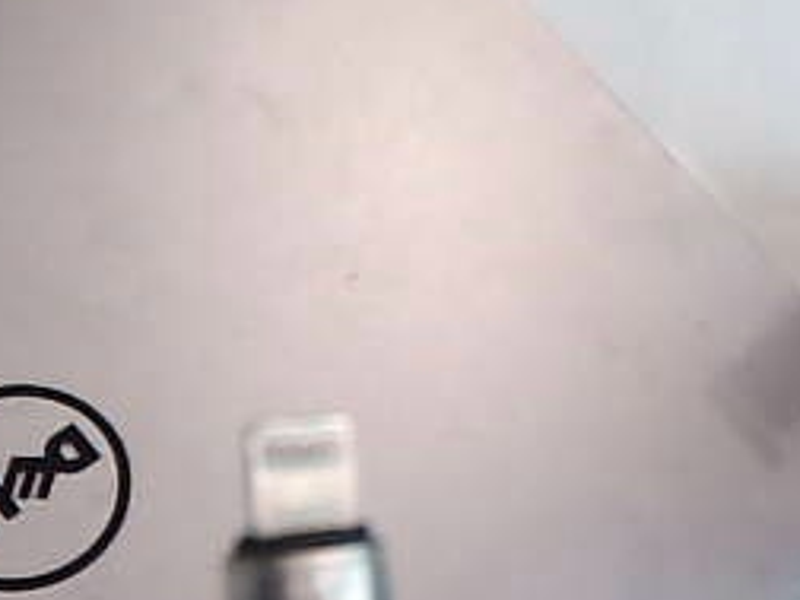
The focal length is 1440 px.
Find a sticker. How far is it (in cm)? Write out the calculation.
Pixel: (11, 490)
Endpoints: (14, 385), (14, 588)
Size in the image = 588 - 385 = 203 px
Actual size ≈ 3.9 cm
Distance = focal length × actual size / size in the image = 1440 × 3.9 / 203 = 27.7 cm
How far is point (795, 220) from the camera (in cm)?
36.1
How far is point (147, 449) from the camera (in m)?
0.275
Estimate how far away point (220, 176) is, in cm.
30.3
